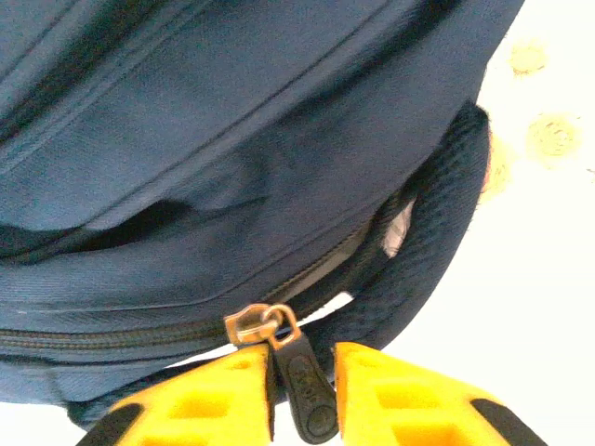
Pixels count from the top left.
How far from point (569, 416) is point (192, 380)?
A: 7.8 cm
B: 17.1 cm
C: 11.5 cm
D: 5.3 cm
B
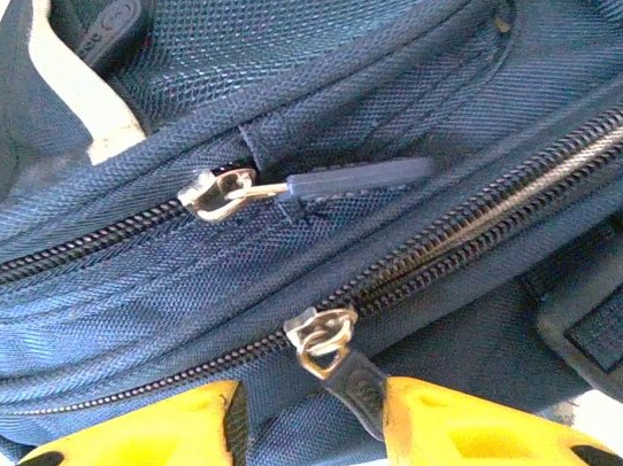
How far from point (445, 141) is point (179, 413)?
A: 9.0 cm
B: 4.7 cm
A
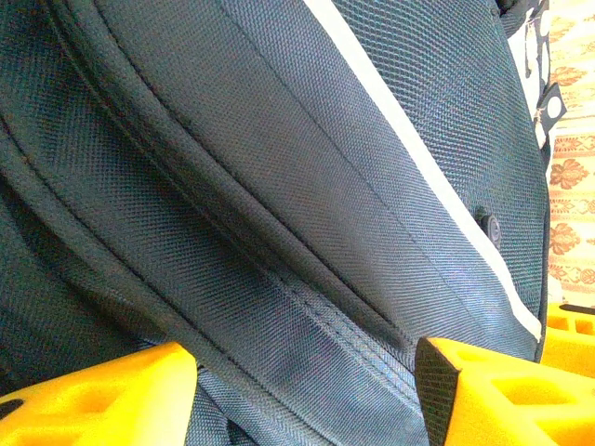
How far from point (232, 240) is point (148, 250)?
1.9 cm
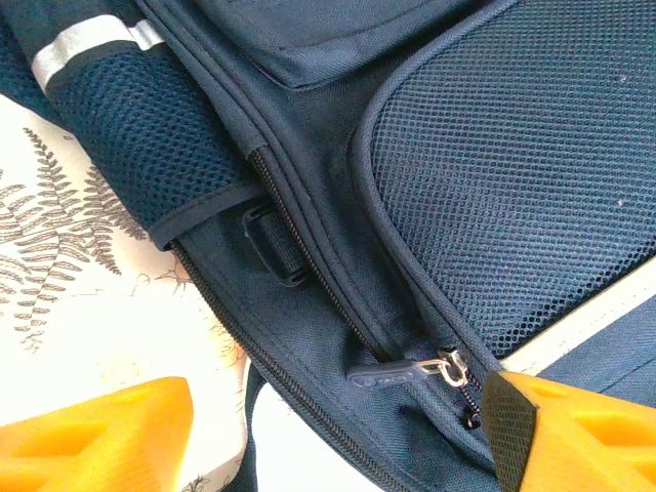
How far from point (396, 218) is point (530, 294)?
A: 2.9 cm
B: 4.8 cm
B
